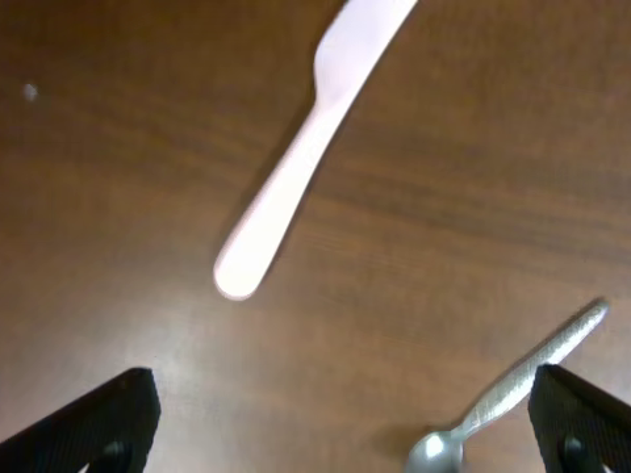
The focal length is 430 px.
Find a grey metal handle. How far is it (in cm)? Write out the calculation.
Pixel: (510, 389)
Edges: (460, 438), (602, 299)
Apparent span = sqrt((602 - 460)^2 + (438 - 299)^2) = 199 px
True span ≈ 9.1 cm
Depth = focal length * true span / apparent span = 430 * 9.1 / 199 = 19.7 cm
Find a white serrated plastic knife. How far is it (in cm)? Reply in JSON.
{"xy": [370, 19], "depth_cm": 16.3}
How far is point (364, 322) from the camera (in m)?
0.20
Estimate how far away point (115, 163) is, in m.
0.20
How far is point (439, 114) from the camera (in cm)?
16.9
